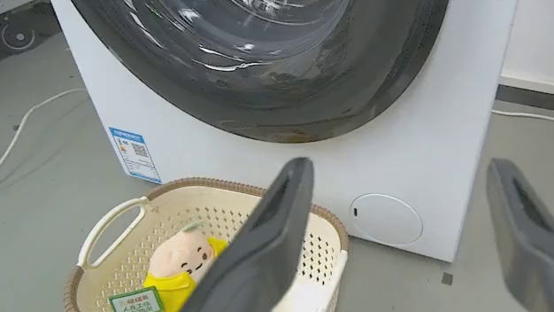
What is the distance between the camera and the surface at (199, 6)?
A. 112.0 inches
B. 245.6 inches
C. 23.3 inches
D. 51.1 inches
C. 23.3 inches

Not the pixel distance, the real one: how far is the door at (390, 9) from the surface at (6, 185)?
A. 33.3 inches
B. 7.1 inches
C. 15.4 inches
A. 33.3 inches

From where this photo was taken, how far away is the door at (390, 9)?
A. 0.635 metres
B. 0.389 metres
B. 0.389 metres

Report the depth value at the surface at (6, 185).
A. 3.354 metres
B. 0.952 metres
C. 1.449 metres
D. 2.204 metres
B. 0.952 metres

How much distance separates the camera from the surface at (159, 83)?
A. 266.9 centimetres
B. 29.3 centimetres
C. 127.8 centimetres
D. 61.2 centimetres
D. 61.2 centimetres

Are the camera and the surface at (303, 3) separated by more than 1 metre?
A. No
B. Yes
A. No

